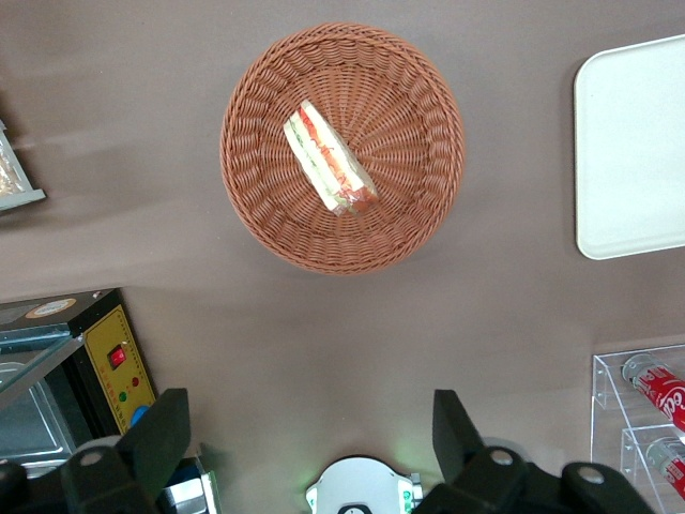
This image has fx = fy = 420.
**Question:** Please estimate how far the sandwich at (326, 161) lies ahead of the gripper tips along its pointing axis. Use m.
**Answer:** 0.314

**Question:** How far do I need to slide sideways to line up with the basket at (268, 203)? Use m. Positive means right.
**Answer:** -0.089

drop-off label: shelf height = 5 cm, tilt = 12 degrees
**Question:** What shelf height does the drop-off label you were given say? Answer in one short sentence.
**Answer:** The shelf height is 5 cm.

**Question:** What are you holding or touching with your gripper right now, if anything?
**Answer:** Nothing

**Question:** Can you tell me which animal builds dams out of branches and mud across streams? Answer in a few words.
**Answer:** The beaver

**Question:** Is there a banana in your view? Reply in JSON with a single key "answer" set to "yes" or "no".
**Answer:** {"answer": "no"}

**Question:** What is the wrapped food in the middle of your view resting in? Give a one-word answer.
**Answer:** Basket

